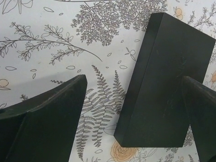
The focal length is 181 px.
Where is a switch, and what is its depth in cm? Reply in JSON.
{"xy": [166, 84], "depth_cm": 21.9}
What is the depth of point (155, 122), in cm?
21.9
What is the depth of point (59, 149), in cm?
10.0
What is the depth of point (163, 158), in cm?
27.1
